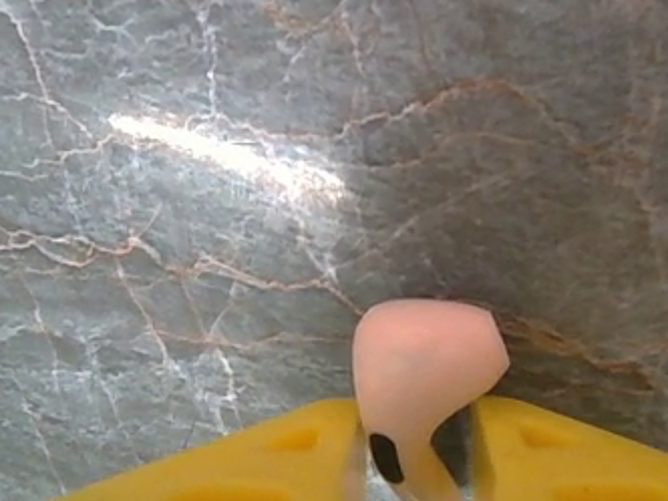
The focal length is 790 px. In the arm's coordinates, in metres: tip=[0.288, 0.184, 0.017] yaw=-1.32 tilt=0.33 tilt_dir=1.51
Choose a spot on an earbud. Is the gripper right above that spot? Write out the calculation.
Earbud: pixel (429, 355)
Spot straight below the gripper: (419, 432)
Offset right in the picture ≈ 0.003 m
Offset up in the picture ≈ 0.014 m
Picture right, in the arm's axes = (cos(yaw), sin(yaw)) = (cos(-1.32), sin(-1.32)) = (0.248, -0.969)
Picture up, in the arm's axes = (-sin(yaw), cos(yaw)) = (0.969, 0.248)
Move = offset right · picture right + offset up · picture up = 0.003 · (0.248, -0.969) + 0.014 · (0.969, 0.248) = (0.014, 0.001) m
Goal = tip + move = (0.288, 0.184) + (0.014, 0.001) = (0.302, 0.185) m
Length of the move = √(0.014² + 0.001²) = 0.014 m
Lined up (within 0.02 m)? 0.014 < 0.02, so yes
